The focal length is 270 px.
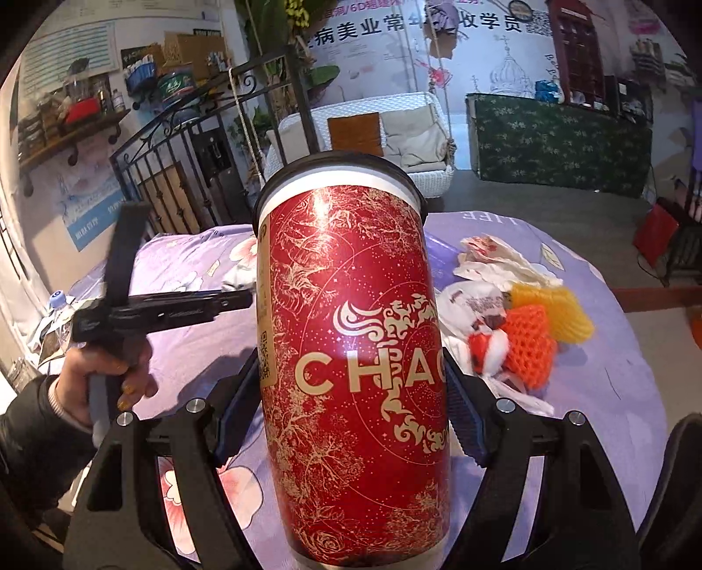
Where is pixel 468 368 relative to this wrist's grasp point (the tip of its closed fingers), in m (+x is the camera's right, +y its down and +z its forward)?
(0.099, 0.036, 0.081)

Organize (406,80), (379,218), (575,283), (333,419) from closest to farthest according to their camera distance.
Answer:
(333,419)
(379,218)
(575,283)
(406,80)

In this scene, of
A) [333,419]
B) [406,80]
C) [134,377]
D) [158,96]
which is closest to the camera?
[333,419]

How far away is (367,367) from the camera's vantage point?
8.2 cm

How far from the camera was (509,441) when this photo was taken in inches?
2.42

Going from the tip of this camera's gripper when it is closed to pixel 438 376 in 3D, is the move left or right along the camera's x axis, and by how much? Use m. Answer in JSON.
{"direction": "right", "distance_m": 0.031}

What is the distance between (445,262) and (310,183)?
273 mm

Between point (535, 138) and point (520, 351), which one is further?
point (535, 138)

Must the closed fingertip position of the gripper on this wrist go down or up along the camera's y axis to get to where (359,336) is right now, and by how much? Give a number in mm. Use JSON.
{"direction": "up", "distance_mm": 20}

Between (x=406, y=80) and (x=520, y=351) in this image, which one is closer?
(x=520, y=351)

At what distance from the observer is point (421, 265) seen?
109mm

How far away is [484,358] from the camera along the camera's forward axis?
7.69 inches

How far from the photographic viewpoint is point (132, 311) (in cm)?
13.3

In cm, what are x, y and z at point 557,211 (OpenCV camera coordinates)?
(136.5, -48.5, 136.9)

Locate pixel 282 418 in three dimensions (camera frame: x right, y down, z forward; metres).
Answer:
(-0.024, 0.046, 0.081)

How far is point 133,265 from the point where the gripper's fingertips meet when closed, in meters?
0.165

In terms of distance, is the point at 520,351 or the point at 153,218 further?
the point at 153,218

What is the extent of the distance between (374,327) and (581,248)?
1556mm

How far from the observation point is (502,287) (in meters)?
0.226

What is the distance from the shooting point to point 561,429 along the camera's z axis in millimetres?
64

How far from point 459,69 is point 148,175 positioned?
97.77 inches

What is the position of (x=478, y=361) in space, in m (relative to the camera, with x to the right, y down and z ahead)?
(0.104, 0.064, 0.199)

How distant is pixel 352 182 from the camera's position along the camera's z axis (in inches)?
4.35

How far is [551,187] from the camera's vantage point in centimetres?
165.5

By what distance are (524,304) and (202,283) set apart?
20.90 inches

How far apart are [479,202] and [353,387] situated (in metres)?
1.863

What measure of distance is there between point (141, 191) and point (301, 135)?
1135 millimetres
